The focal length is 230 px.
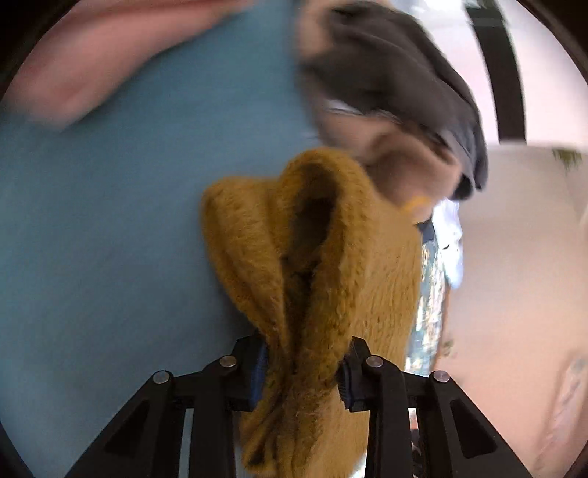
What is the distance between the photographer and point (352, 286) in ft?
0.261

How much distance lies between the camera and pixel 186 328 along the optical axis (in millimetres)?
96

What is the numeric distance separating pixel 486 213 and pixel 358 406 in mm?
2865

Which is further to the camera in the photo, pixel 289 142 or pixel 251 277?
pixel 289 142

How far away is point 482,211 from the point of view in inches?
75.16

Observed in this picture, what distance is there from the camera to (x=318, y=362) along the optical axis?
0.255 ft

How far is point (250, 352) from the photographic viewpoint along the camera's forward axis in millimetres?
80

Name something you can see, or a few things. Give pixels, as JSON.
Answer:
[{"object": "blue blanket", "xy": [110, 239]}, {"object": "mustard-yellow fuzzy knit sweater", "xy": [323, 265]}]

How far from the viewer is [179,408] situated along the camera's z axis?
0.056 meters

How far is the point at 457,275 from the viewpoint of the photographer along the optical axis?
96.9 centimetres

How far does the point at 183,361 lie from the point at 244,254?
6.4cm

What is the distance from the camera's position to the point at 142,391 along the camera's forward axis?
0.050 m

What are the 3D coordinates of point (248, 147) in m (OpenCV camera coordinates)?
(-0.029, -0.067, 0.126)

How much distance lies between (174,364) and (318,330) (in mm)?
73

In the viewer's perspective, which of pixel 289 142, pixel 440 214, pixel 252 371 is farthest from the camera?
pixel 440 214

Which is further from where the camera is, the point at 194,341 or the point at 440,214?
the point at 440,214

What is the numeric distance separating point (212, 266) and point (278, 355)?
5.5 centimetres

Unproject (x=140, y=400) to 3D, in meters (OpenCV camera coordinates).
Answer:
(-0.047, 0.044, 0.046)
